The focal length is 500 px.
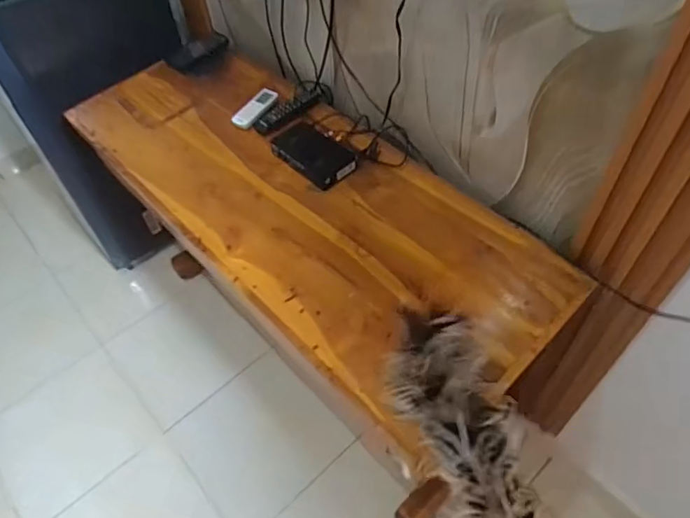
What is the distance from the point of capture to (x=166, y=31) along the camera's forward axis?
1.466 meters

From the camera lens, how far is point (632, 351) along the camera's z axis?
1237 mm

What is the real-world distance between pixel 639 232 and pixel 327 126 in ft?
2.098

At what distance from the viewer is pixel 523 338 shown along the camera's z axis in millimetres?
801

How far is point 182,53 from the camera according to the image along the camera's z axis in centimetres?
150.6

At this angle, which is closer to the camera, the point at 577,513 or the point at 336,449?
the point at 577,513

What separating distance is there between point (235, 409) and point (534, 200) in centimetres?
112.1

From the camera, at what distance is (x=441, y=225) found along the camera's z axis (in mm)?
973

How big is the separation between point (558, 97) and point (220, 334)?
151.7 cm

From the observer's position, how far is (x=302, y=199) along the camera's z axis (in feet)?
3.322

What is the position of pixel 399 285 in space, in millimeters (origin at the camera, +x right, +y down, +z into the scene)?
(95, 45, 872)

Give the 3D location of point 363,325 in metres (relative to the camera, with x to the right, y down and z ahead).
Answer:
(0.031, 0.110, 0.832)

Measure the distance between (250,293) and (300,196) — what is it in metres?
0.232

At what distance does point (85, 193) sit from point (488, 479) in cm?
156.2

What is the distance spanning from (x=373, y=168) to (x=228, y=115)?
403 millimetres

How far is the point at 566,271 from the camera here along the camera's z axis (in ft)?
2.847

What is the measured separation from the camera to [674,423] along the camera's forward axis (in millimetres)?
1178

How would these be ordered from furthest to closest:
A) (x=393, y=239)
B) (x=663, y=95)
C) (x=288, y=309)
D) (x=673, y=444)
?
(x=673, y=444) > (x=393, y=239) > (x=288, y=309) > (x=663, y=95)

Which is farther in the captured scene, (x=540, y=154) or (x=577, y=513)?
(x=577, y=513)

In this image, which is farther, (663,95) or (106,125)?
(106,125)

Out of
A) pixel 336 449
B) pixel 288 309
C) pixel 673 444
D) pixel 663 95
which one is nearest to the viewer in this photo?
pixel 663 95

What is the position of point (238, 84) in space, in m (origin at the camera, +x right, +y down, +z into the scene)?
(-0.268, -0.441, 1.273)

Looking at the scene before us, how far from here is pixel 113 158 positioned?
115.9 cm
